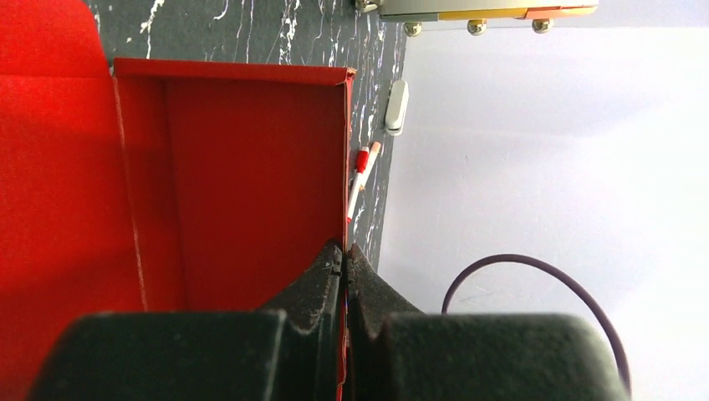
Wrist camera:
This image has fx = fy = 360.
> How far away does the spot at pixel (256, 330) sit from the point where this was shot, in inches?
1.3 in or so.
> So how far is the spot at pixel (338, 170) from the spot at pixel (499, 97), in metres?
I get 0.736 m.
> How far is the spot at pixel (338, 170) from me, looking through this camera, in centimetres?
14.1 cm.
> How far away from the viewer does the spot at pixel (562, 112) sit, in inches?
That's 28.8 in.
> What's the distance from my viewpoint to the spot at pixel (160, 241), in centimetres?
Estimated at 15.4 cm.
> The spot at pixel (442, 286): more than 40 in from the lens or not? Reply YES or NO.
NO.
